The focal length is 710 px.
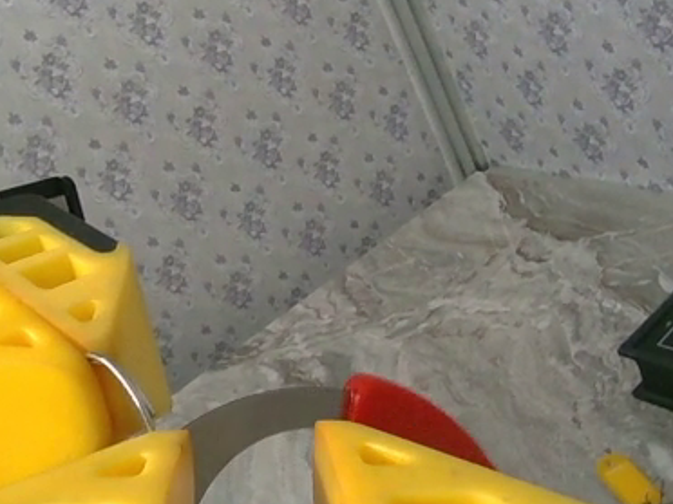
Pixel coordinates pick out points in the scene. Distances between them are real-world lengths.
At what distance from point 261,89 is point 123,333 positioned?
2.413 ft

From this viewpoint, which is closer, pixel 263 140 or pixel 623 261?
pixel 623 261

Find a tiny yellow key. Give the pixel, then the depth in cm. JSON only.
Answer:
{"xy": [632, 483], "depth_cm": 47.4}

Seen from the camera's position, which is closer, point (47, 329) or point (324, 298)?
point (47, 329)

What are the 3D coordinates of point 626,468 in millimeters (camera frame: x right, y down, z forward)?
(181, 136, 484)

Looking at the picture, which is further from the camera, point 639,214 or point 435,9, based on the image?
point 435,9

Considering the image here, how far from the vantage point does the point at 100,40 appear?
2.328 feet

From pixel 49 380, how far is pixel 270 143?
0.755 meters

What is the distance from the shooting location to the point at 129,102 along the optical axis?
2.423 feet

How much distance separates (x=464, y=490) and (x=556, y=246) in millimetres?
675

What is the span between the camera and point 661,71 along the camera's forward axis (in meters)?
0.670

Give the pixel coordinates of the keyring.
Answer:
(261,412)

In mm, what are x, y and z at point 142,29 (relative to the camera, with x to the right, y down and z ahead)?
(-210, -241, 729)

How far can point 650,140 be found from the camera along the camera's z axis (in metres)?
0.731

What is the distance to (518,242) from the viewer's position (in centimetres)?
75.5

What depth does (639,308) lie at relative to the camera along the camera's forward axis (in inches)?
23.90

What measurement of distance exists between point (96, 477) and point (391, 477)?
1.24 inches

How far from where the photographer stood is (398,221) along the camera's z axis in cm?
95.5

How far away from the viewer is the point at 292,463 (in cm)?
61.5
